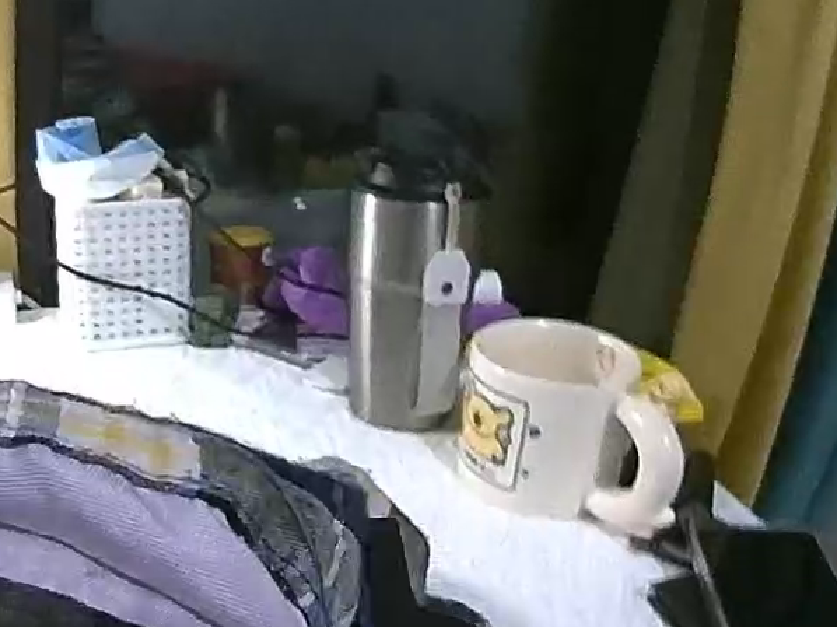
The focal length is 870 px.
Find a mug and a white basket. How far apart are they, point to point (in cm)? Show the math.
Mug: pixel (542, 384), depth ≈ 42.8 cm
White basket: pixel (130, 238), depth ≈ 60.8 cm
Difference across the image ≈ 26.5 cm
Depth difference = 60.8 − 42.8 = 18.0 cm
Distance = √(difference across the image² + depth difference²) = √(26.5² + 18.0²) = 32.0 cm
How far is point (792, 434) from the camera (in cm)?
79.5
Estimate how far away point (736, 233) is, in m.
0.692
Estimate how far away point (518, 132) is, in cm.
80.2
